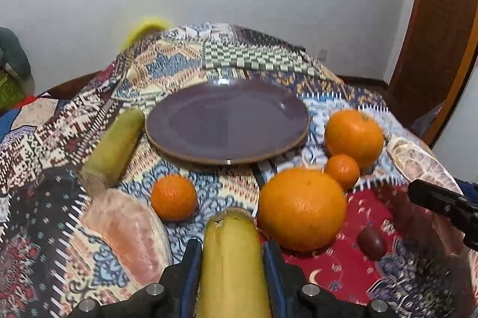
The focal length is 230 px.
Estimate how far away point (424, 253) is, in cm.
14.2
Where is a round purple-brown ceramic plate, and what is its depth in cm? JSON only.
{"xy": [220, 121], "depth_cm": 26.5}
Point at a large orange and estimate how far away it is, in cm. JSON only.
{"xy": [301, 202], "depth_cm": 13.8}
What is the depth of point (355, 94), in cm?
36.3
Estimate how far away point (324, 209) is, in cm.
13.6
